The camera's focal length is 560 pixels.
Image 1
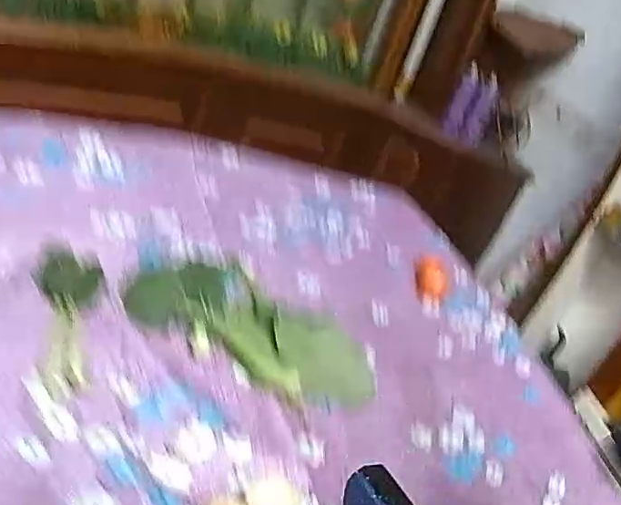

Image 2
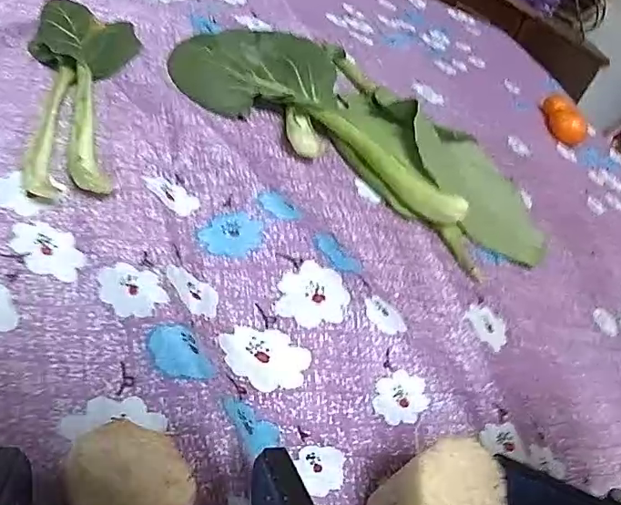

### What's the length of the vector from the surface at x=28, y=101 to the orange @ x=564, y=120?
Around 43.5 centimeters

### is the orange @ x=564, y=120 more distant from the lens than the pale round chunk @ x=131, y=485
Yes

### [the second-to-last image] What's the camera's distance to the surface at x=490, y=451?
Around 46.7 centimeters

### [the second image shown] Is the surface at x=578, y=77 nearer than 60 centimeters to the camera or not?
No

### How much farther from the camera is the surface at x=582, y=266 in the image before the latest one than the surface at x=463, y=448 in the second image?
132.4 centimeters

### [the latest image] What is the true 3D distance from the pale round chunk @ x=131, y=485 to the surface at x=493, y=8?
Around 152.5 centimeters

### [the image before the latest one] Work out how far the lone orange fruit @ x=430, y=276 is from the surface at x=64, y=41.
Around 95.0 centimeters

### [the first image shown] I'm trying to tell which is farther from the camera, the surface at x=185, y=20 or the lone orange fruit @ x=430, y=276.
The surface at x=185, y=20

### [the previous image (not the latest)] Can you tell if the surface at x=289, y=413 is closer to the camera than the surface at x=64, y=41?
Yes

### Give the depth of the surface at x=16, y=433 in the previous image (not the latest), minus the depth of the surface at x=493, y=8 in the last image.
-106.5 centimeters

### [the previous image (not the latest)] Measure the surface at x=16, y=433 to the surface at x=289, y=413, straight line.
Around 19.4 centimeters

